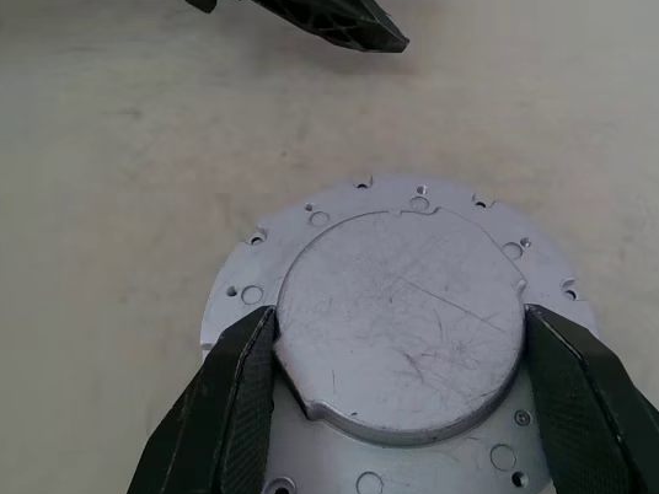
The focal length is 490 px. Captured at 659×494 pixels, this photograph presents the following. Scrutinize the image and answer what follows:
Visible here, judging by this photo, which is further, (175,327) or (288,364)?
(175,327)

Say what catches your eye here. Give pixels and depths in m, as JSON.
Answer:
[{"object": "motor housing", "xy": [396, 364], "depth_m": 0.095}, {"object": "lid", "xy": [402, 327], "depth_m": 0.099}]

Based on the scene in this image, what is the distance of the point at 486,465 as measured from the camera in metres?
0.087

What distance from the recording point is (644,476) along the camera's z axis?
60mm

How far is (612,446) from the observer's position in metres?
0.065

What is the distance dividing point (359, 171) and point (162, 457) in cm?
13.2

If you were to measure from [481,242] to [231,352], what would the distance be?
6.1 cm

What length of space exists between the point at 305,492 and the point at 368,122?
14.3 centimetres

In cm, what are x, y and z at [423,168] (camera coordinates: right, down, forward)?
(3.5, -2.9, 17.9)

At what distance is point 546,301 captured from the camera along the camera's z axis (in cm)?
10.5

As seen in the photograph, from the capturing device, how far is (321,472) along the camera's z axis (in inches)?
3.46

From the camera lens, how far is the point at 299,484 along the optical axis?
3.44 inches

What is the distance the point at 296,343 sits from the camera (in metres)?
0.099

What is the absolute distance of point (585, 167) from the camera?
174 millimetres

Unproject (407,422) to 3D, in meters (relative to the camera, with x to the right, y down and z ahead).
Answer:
(0.014, 0.032, 0.088)

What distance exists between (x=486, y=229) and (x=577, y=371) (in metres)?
0.047

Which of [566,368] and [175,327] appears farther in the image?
[175,327]
